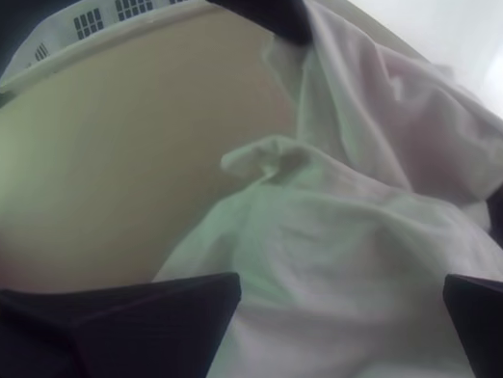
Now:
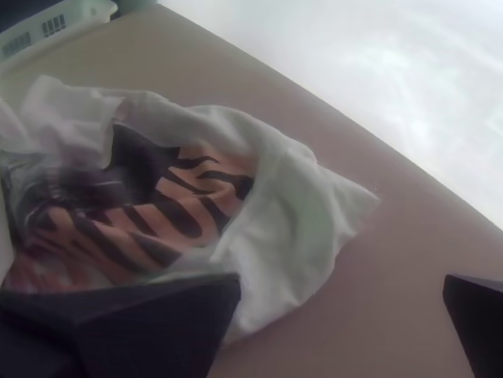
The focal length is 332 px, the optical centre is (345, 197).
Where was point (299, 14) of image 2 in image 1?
[498, 42]
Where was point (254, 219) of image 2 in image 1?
out of view
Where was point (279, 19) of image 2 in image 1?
[471, 40]
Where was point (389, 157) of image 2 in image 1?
out of view
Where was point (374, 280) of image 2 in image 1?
out of view
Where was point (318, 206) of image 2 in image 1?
out of view
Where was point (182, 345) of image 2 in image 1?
on the gripper
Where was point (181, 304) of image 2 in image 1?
on the gripper
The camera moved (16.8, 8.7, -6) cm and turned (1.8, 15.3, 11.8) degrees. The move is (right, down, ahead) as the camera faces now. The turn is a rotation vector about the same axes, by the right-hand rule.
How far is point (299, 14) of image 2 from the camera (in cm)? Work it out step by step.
In image 1: (498, 42)
Lens distortion: too large to triangulate
Depth by eye ≈ 61.5 cm
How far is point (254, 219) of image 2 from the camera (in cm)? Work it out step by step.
In image 1: out of view, so can't triangulate
Depth by eye ≈ 25.3 cm
